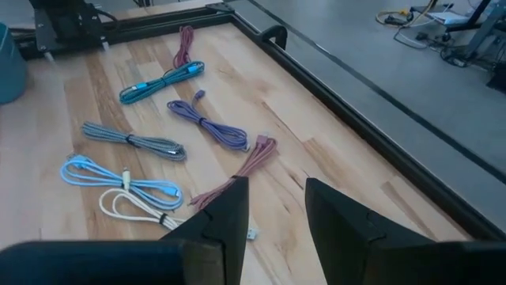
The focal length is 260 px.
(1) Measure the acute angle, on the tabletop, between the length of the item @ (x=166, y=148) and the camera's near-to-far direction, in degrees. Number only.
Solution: 78
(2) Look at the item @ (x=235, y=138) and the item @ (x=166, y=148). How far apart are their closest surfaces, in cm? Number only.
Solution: 5
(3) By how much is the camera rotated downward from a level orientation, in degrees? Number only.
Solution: 48
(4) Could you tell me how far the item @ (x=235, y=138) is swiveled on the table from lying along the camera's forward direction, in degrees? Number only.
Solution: 55
